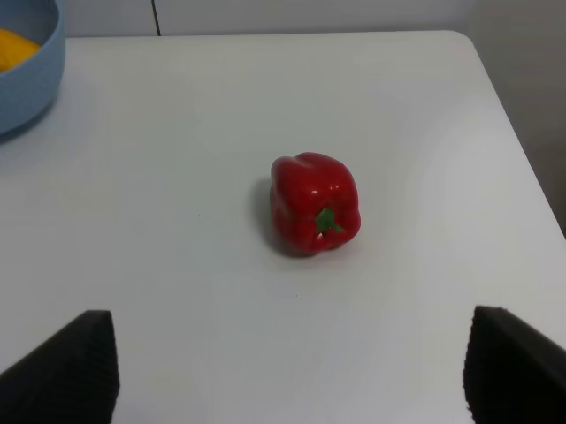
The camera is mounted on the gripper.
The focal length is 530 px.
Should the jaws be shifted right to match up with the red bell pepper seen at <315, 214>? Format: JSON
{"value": true}
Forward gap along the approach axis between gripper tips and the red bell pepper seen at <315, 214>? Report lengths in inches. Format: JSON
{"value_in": 12.0}
